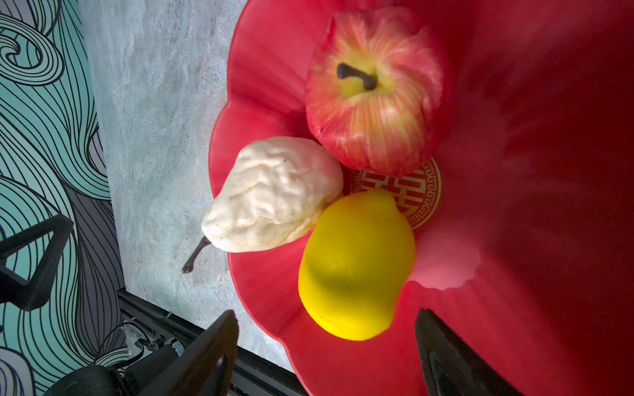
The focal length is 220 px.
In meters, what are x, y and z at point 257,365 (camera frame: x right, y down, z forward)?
(-0.081, 0.186, 0.259)

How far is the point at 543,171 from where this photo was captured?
0.104 m

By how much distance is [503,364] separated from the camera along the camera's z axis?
103 mm

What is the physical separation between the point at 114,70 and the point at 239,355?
1.587 feet

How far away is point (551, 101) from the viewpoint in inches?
3.79

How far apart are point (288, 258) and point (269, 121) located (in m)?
0.102

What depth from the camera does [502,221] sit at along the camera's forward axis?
0.117 meters

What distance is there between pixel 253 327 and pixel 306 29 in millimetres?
272

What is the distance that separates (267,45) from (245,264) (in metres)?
0.147

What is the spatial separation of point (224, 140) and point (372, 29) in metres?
0.126

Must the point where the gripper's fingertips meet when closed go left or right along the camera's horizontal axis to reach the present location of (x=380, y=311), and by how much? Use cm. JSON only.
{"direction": "right", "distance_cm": 2.6}

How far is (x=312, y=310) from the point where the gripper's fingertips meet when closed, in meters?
0.029

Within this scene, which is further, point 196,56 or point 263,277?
point 196,56

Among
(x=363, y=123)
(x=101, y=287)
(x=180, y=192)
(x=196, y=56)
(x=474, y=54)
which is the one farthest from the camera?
(x=101, y=287)

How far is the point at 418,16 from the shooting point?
0.268 ft

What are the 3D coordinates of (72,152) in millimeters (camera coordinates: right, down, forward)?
(-537, -84, 470)

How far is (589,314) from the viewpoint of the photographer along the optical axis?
8.6 cm

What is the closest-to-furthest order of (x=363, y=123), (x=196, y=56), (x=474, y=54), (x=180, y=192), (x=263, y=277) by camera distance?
(x=363, y=123) → (x=474, y=54) → (x=263, y=277) → (x=196, y=56) → (x=180, y=192)

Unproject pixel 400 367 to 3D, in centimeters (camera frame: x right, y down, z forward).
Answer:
(4.2, 9.3, 12.8)

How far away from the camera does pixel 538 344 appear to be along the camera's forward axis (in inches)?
3.79

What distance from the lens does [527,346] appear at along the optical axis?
9.9cm

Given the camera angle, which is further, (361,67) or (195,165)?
(195,165)

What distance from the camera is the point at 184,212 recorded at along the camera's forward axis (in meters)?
0.310

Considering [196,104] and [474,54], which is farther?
[196,104]

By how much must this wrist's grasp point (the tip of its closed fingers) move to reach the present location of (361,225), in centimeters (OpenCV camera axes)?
(1.8, -3.7, 1.1)

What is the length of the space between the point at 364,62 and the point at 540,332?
13.0 centimetres

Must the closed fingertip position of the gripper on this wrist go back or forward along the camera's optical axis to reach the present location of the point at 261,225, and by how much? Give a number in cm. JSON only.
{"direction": "forward", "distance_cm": 2.8}
